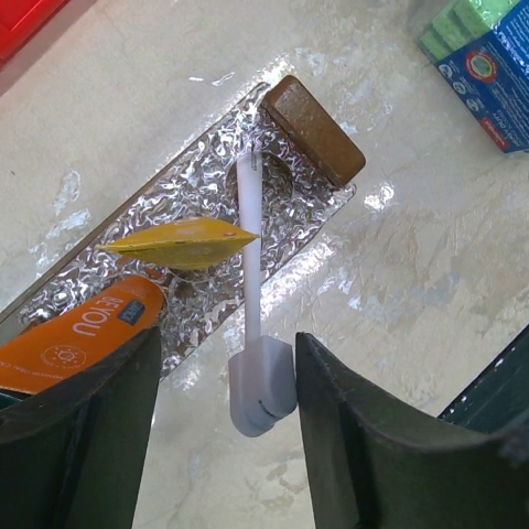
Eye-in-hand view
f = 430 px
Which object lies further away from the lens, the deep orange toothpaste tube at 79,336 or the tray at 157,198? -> Looks like the tray.
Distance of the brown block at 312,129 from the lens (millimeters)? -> The depth is 209 mm.
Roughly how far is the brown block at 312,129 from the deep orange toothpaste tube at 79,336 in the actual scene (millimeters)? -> 141 mm
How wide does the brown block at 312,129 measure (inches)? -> Somewhere near 0.8 in.
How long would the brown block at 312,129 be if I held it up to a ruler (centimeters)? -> It comes to about 5.8 cm.
